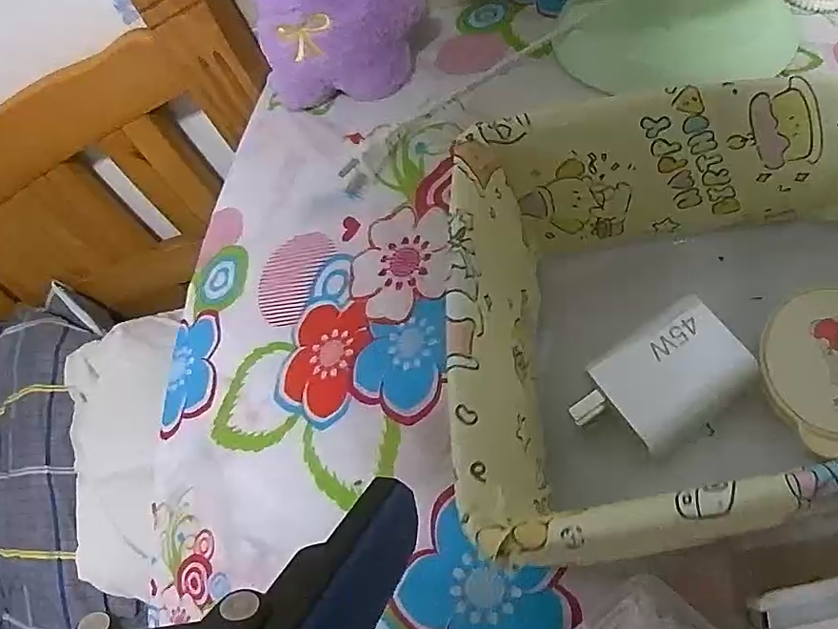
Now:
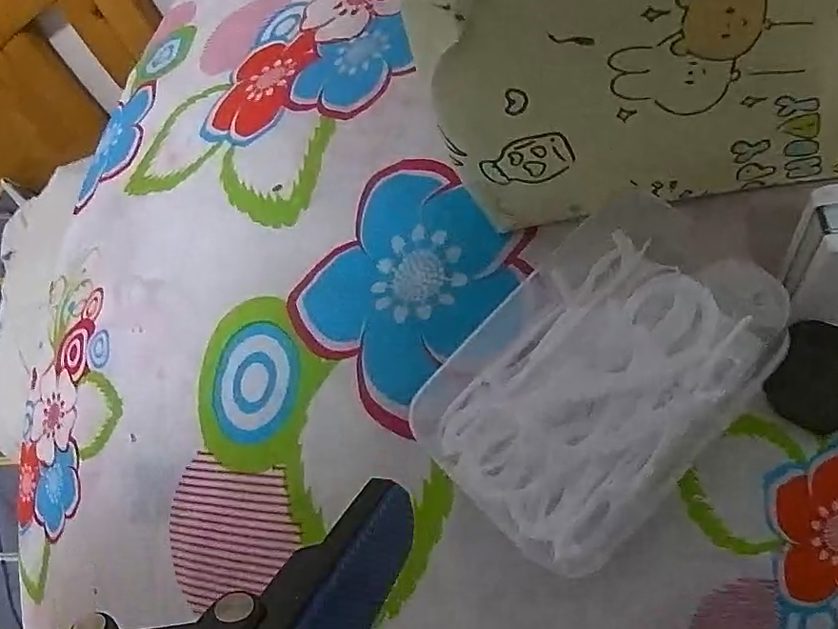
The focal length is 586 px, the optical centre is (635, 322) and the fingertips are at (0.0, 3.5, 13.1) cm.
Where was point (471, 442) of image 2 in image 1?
out of view
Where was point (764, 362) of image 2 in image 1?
out of view
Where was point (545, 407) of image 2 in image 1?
out of view
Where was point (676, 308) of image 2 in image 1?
out of view
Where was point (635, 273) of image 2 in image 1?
out of view
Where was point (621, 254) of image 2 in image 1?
[630, 615]
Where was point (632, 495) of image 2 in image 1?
out of view
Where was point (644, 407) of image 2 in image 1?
out of view
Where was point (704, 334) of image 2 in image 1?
out of view
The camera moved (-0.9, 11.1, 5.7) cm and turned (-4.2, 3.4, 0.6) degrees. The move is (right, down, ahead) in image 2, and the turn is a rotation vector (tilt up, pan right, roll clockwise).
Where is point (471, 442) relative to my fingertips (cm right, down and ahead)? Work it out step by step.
In image 1: out of view, so can't triangulate
Estimated depth ≈ 13.5 cm
Right of the camera ≈ -3.9 cm
Down from the camera ≈ 2.9 cm
From the fingertips = (right, down, depth) - fingertips = (-3.9, 2.9, 13.5) - (0.0, 3.5, 13.1) = (-3.9, -0.6, 0.4) cm
Between the fingers? maybe
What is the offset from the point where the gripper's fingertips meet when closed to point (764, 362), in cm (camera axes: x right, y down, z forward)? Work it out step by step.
In image 1: out of view, so can't triangulate
Estimated depth ≈ 14.4 cm
Right of the camera = (x - centre x) * depth / focal length = (764 - 635) * 14.4 / 586 = 3.2 cm
Down from the camera = (y - centre y) * depth / focal length = (362 - 322) * 14.4 / 586 = 1.0 cm
From the fingertips = (right, down, depth) - fingertips = (3.2, 1.0, 14.4) - (0.0, 3.5, 13.1) = (3.2, -2.5, 1.3) cm
Between the fingers? no
